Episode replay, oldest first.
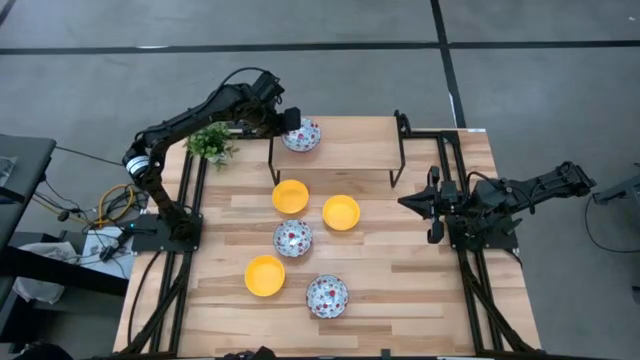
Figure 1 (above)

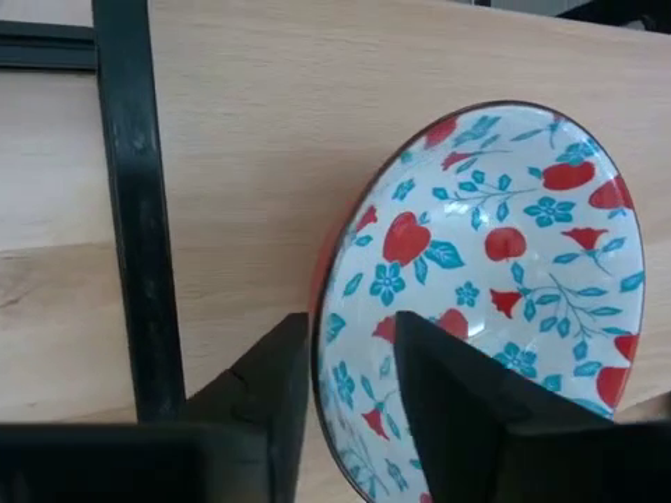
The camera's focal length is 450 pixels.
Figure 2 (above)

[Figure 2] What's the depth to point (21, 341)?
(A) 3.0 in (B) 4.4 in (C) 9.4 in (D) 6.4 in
(C) 9.4 in
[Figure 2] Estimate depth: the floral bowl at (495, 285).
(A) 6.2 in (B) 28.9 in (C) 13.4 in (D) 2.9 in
(A) 6.2 in
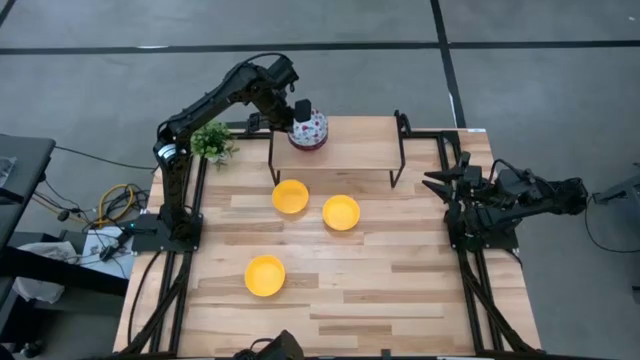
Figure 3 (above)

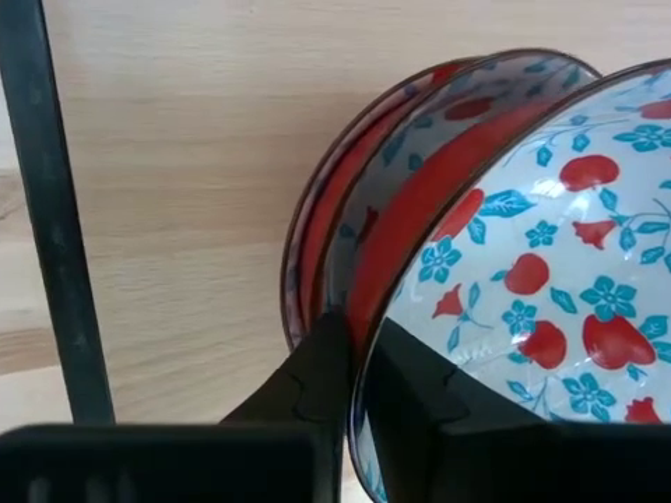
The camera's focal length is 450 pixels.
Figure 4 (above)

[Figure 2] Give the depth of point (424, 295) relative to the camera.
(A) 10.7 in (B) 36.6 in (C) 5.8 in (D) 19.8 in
(C) 5.8 in
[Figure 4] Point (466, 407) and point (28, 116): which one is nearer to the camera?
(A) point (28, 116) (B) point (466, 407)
(B) point (466, 407)
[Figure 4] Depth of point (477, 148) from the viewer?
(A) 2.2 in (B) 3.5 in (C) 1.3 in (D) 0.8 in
(B) 3.5 in
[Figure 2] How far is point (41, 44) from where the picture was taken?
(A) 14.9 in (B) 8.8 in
(B) 8.8 in
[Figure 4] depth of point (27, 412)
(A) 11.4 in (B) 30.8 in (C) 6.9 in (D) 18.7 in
(A) 11.4 in
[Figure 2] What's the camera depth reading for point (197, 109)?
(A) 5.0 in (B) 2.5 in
(A) 5.0 in
